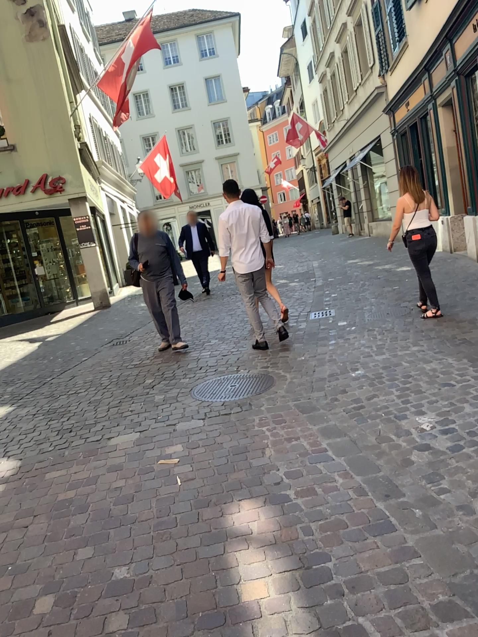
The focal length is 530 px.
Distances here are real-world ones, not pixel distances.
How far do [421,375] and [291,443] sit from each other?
127 cm

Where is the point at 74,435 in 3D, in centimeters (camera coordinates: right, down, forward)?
(-121, 87, 392)

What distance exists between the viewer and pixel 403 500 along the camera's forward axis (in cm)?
242

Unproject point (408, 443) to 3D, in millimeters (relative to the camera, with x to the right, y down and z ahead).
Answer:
(930, 698, 2949)

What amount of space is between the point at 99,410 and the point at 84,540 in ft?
6.44

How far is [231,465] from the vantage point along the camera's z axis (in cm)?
301

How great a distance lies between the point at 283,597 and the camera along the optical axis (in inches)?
74.9

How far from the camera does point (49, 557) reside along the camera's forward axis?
2395 mm

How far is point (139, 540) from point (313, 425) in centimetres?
141

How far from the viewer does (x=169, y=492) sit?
281cm

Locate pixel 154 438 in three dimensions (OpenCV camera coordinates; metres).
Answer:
(-0.58, 0.82, 3.60)

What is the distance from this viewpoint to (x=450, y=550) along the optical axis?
2.04 m

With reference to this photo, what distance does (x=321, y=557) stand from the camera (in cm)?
210

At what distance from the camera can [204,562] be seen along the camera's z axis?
2.17 m

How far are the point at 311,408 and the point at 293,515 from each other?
1369 millimetres

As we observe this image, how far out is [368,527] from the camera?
2250 millimetres
